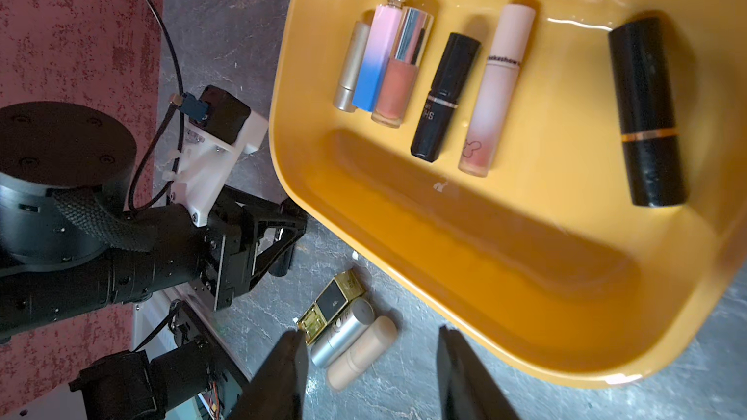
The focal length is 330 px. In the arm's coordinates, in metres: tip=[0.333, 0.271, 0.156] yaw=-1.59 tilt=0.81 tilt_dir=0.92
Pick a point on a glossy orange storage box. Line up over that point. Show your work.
Glossy orange storage box: at (581, 282)
Spot straight below the gripper: (516, 249)
Gap right in the image: about 0.033 m
Gap up in the image: about -0.011 m
Image right, in the arm's axes = (cos(yaw), sin(yaw)) = (cos(-1.59), sin(-1.59)) = (-0.019, -1.000)
Image up, in the arm's axes = (-sin(yaw), cos(yaw)) = (1.000, -0.019)
Move = gap right * image right + gap up * image up = 0.033 * (-0.019, -1.000) + (-0.011) * (1.000, -0.019) = (-0.012, -0.033) m
Target = tip + move = (0.333, 0.271) + (-0.012, -0.033) = (0.321, 0.238) m
Length of the move = sqrt((-0.012)^2 + (-0.033)^2) = 0.035 m
Lined up before the move (within 0.02 m)? 0.035 >= 0.02, so no
